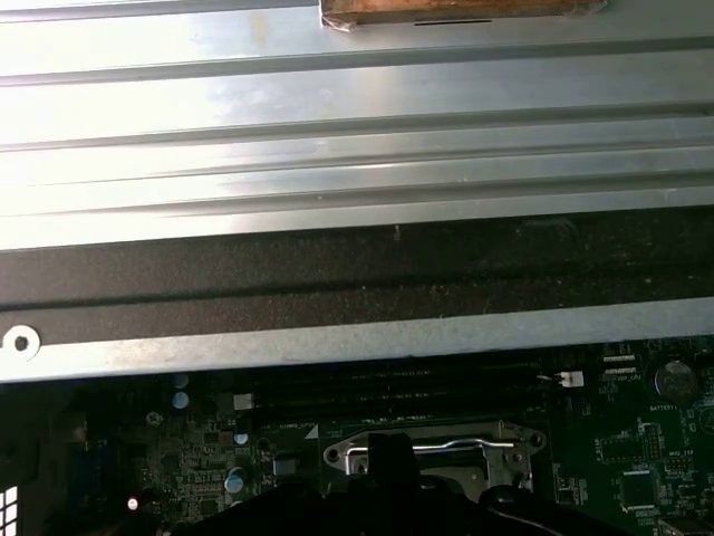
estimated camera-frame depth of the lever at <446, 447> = 8 inches.
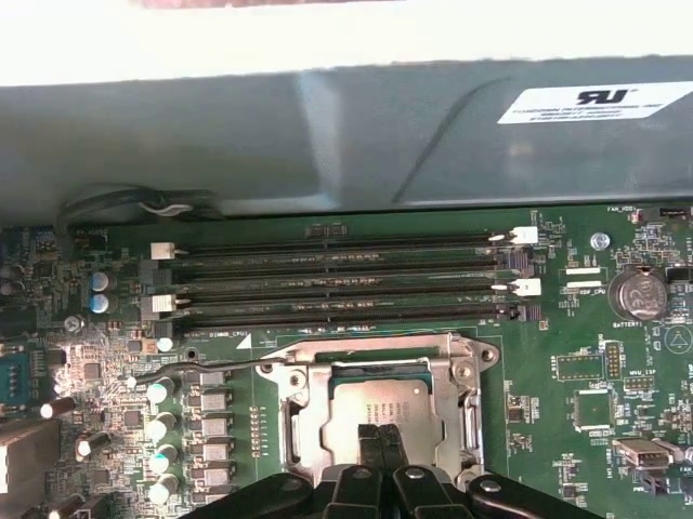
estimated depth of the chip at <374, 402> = 7 inches.
